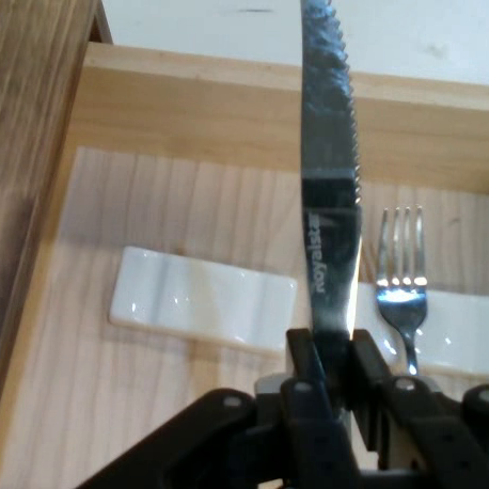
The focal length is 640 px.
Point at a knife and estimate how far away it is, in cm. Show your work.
Position in the image: (332, 216)
Opposite edges: (302, 195), (358, 193)
Span in pixels = √((358 − 302)² + (195 − 193)²) = 56 px
Physical span ≈ 1.4 cm
Distance from the camera = focal length × physical span ÷ span in pixels = 640 × 1.4 ÷ 56 = 16.0 cm
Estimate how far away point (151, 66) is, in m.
0.347
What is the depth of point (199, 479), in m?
0.122
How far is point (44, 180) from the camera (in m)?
0.296
